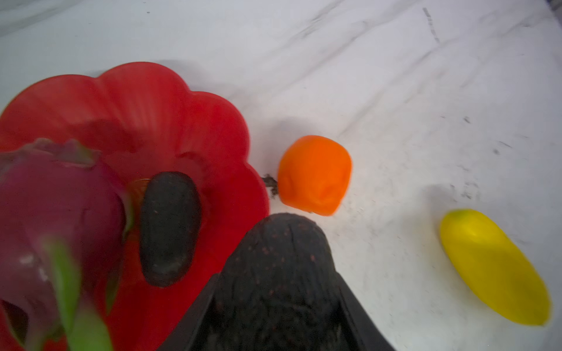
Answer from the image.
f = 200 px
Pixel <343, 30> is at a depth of 0.31 metres.
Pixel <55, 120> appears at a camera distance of 0.19 metres.
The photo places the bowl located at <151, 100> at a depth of 0.21 metres.
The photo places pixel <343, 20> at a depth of 0.31 metres.
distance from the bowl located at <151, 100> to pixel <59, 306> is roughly 0.17 metres
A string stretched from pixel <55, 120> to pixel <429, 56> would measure 0.49 metres.
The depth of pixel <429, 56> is 0.31 metres.
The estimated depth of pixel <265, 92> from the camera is 0.26 metres.
